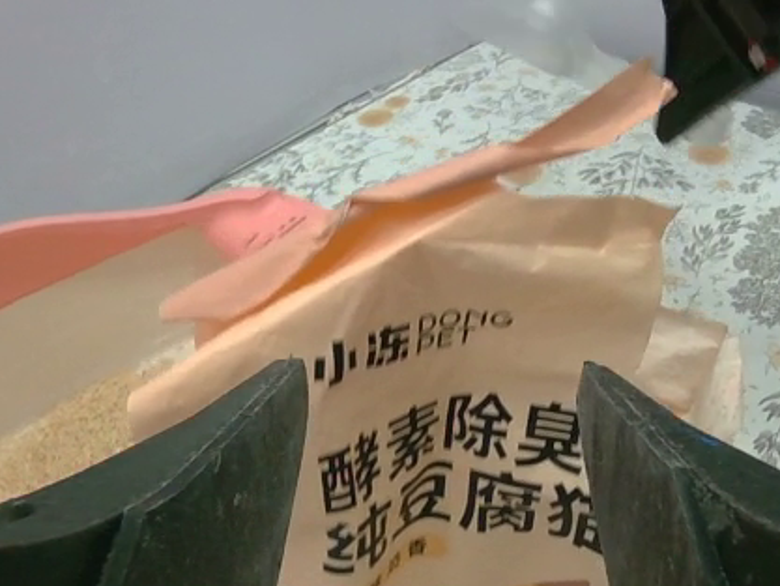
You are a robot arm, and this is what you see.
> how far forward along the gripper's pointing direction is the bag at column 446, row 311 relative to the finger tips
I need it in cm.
around 5.8 cm
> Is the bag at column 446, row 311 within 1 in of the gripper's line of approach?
no
